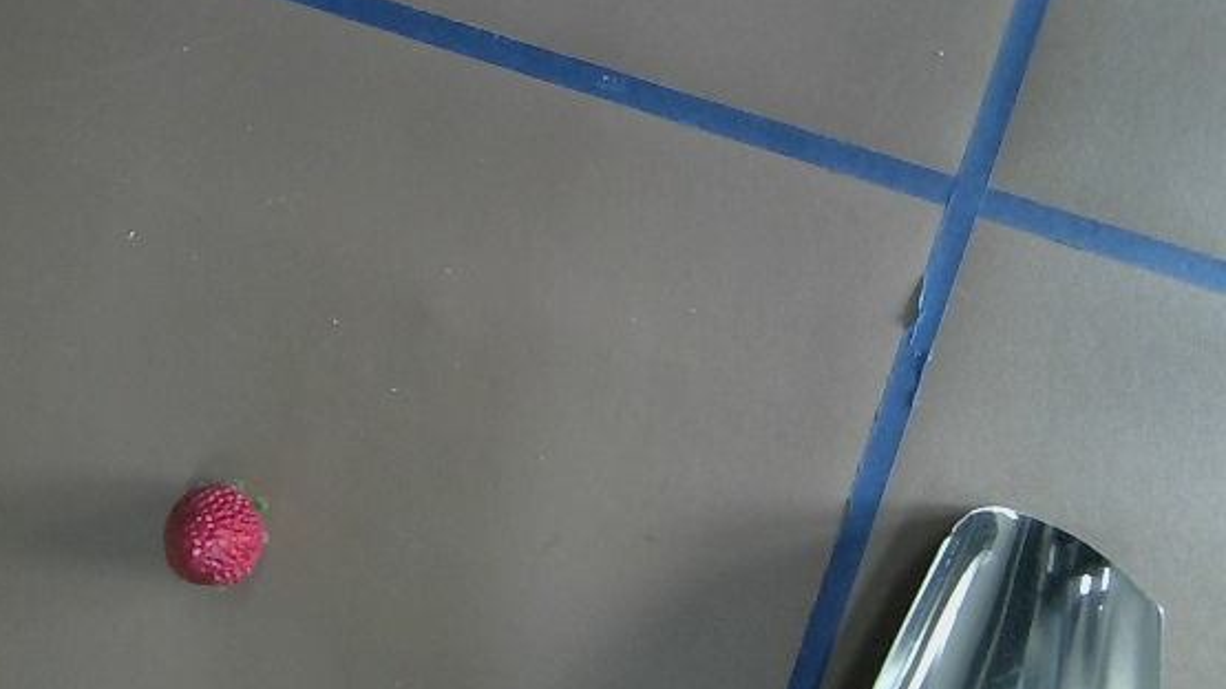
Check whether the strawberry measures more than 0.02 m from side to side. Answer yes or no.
yes
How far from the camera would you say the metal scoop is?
0.315 m
